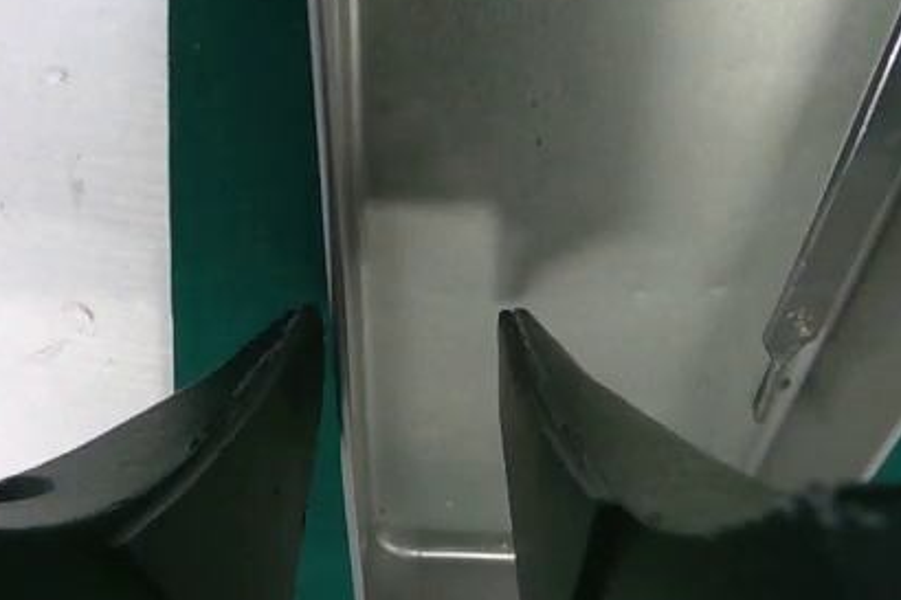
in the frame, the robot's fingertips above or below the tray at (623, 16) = Below.
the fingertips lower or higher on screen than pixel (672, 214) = Lower.
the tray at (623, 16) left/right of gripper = Right.
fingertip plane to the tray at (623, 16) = 17 millimeters.
